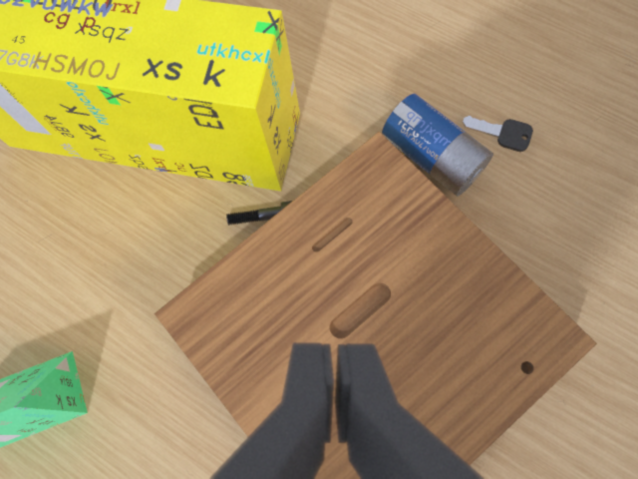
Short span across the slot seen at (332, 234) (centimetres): 0.5 cm
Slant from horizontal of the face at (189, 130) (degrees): 90°
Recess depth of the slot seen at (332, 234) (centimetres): 0.5 cm
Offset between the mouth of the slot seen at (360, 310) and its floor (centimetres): 0.6 cm
